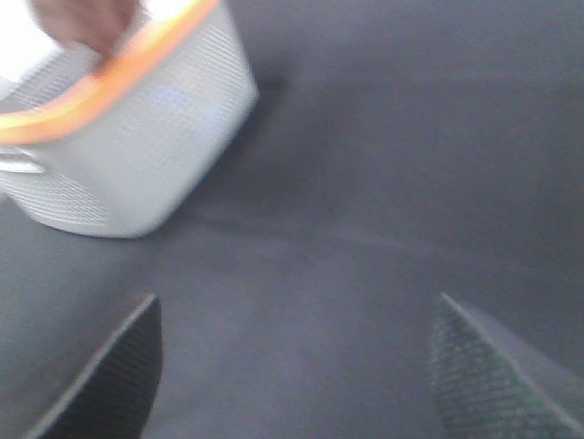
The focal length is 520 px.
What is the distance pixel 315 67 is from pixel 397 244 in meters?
0.297

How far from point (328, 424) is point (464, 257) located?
0.150 m

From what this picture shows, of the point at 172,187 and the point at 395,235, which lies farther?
the point at 172,187

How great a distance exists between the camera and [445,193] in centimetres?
42.0

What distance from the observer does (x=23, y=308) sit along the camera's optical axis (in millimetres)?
481

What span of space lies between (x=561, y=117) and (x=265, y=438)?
13.68 inches

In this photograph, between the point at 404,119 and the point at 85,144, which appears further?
the point at 404,119

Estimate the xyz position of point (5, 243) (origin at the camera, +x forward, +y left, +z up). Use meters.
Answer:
(0.555, 0.300, -0.025)

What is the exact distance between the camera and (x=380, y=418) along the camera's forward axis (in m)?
0.318

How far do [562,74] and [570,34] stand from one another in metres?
0.069

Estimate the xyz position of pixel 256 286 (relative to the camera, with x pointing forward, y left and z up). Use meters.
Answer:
(0.416, 0.028, -0.053)

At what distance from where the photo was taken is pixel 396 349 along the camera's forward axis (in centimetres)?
34.5

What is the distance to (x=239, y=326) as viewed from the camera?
15.50 inches

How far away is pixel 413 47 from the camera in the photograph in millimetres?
581

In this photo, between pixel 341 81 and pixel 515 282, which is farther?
pixel 341 81

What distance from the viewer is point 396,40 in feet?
1.975

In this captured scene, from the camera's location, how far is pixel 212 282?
0.432 m

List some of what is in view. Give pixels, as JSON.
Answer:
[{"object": "basket", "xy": [150, 141]}, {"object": "towel", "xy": [82, 0]}]
